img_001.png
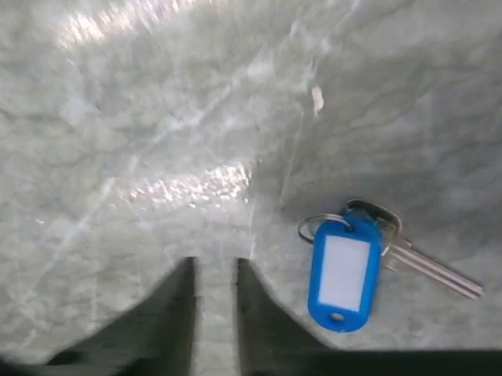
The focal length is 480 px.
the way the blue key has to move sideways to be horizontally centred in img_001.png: left.
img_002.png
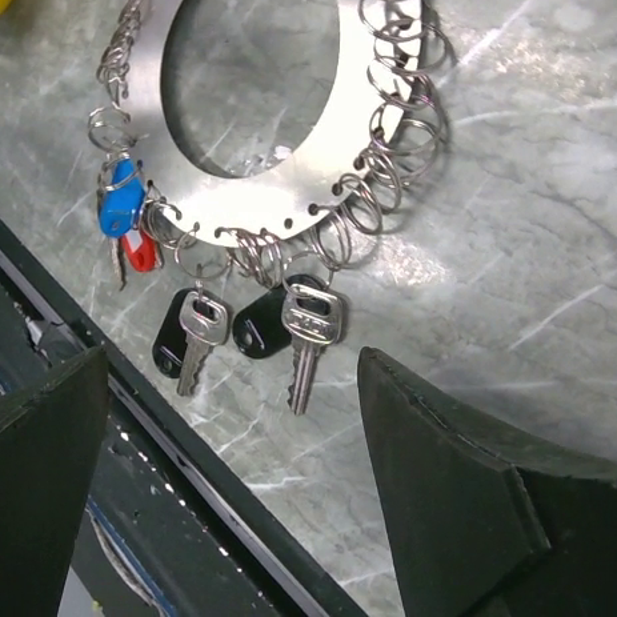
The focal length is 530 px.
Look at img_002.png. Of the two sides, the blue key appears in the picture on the left.
